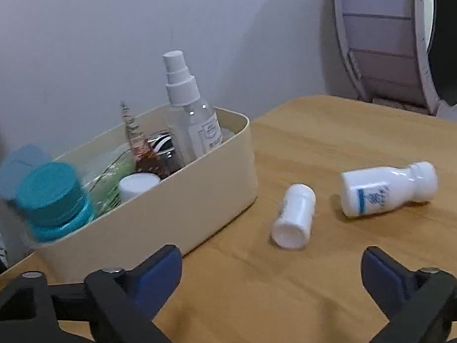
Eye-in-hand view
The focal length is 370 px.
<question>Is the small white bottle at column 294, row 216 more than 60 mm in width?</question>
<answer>nope</answer>
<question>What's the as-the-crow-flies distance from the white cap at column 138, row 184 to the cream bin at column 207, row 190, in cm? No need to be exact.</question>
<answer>5 cm</answer>
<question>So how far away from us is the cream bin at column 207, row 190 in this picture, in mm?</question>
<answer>265 mm</answer>
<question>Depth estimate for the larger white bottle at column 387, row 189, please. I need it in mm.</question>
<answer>261 mm</answer>
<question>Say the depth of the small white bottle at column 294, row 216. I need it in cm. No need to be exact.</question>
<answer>26 cm</answer>
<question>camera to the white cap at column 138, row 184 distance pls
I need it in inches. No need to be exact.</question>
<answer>9 in</answer>
